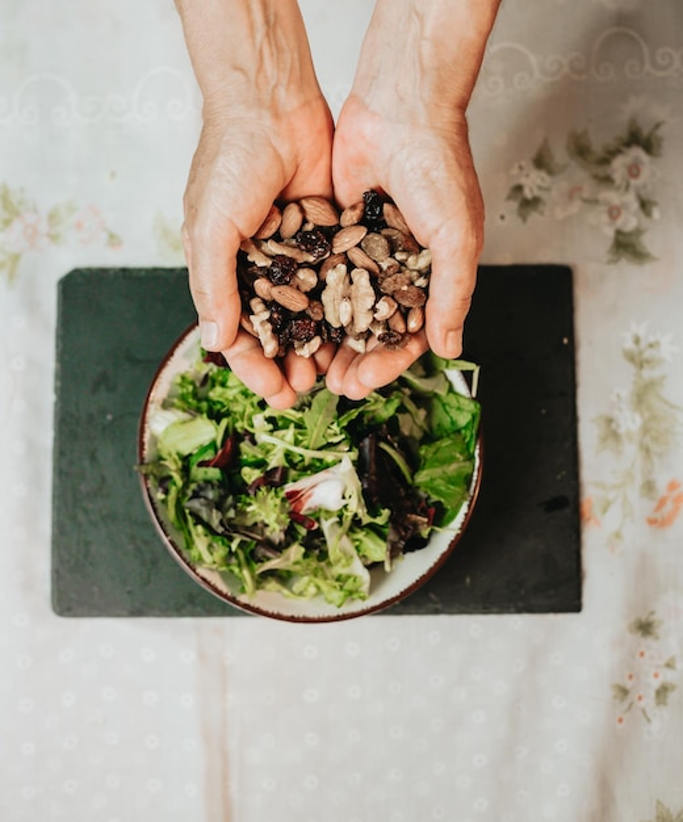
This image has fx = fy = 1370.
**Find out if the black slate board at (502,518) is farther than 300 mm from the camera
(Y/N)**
Y

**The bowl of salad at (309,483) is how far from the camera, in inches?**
approximately 28.6 in

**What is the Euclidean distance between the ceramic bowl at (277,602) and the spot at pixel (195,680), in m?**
approximately 0.099 m

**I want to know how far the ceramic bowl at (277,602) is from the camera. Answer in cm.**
approximately 72.8 cm

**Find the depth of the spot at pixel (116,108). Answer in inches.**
approximately 32.1 in

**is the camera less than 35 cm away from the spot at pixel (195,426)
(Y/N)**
N

